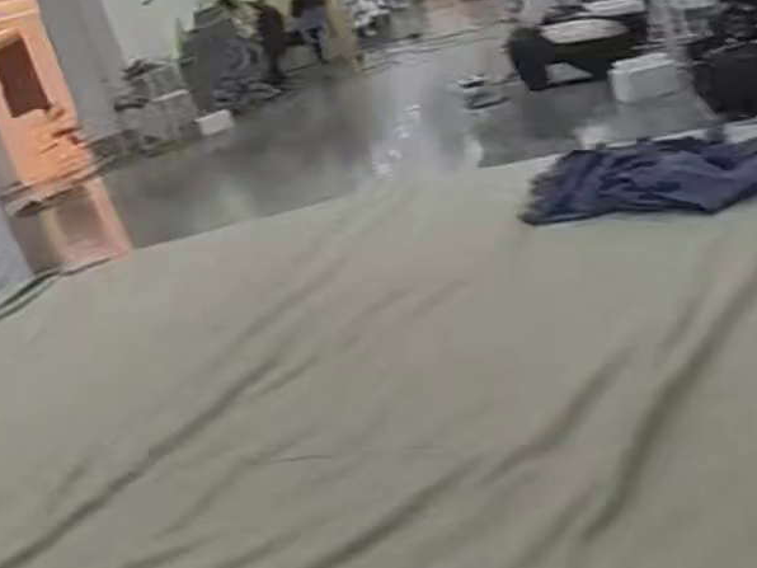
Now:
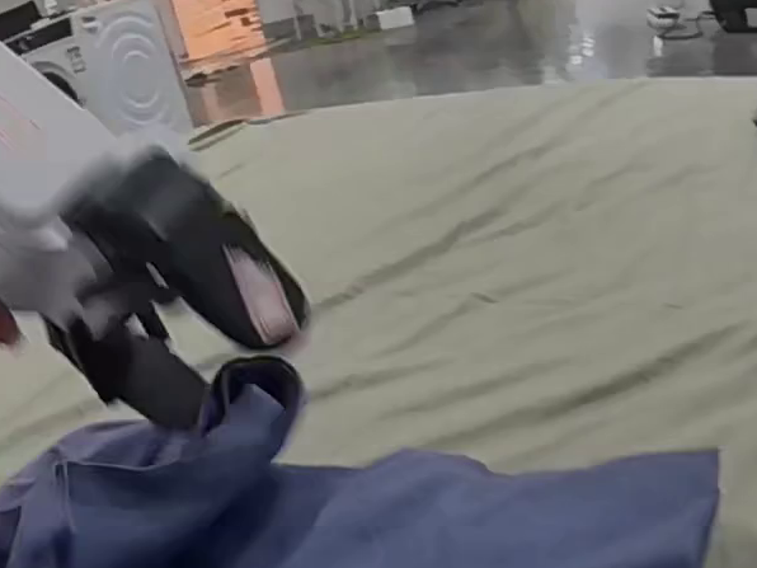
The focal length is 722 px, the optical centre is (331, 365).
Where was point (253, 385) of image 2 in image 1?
moved
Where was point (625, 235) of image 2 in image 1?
[385, 372]
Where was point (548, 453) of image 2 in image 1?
out of view
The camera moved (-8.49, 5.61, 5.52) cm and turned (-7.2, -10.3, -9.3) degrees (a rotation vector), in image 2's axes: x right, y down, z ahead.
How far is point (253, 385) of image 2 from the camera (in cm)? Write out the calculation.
Match in image 1: it moved, so can't triangulate
Estimated depth ≈ 32.2 cm
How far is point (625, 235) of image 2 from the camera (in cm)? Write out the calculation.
Match in image 1: (385, 372)
Lens distortion: too large to triangulate
Estimated depth ≈ 60.2 cm
